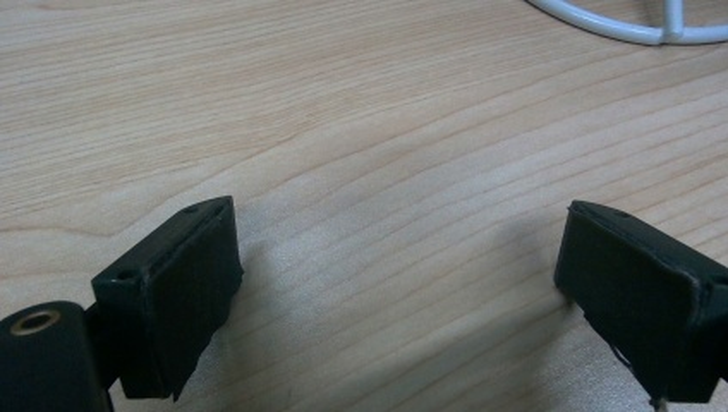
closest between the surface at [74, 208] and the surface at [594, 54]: surface at [74, 208]
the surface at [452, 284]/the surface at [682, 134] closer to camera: surface at [452, 284]
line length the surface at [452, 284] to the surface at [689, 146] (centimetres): 10.4
